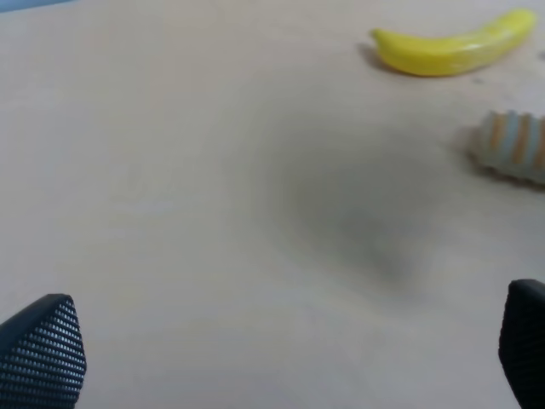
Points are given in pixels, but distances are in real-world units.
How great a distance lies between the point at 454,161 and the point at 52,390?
1.372ft

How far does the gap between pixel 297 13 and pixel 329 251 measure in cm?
30.7

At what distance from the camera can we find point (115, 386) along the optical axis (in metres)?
0.353

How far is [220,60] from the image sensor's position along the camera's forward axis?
21.32 inches

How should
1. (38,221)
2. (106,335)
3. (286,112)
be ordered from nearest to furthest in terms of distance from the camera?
(106,335)
(38,221)
(286,112)

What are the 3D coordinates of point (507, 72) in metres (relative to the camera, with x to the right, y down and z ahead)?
(0.235, -0.135, 0.531)

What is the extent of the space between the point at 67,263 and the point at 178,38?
277mm

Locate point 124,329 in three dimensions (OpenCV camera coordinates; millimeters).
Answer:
(-108, 89, 376)

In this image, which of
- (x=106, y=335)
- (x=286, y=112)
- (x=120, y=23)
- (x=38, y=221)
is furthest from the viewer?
(x=120, y=23)

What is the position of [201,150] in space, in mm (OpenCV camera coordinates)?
(-67, -50, 471)

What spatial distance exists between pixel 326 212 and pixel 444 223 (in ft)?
0.313

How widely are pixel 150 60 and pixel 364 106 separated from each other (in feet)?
0.741

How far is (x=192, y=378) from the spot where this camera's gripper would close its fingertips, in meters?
0.259

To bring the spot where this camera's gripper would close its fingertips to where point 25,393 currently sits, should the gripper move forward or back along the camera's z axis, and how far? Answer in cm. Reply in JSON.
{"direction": "back", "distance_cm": 2.3}

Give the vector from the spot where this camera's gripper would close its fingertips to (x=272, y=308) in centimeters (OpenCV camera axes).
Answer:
(-0.5, 4.8, 26.4)

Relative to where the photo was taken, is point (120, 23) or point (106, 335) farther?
point (120, 23)

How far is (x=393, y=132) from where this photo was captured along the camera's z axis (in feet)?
1.585

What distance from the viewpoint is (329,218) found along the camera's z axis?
1.406 ft

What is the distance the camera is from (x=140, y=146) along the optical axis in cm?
47.4

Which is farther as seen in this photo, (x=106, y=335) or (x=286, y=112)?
(x=286, y=112)

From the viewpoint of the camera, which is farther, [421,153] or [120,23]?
[120,23]

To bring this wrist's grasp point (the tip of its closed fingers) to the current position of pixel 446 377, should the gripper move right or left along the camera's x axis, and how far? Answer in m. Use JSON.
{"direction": "right", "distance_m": 0.113}

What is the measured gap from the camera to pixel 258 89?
516 millimetres

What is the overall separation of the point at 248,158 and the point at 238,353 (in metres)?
0.177

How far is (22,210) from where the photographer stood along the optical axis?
435mm

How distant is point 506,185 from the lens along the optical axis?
447 mm

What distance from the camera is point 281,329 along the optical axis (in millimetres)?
375
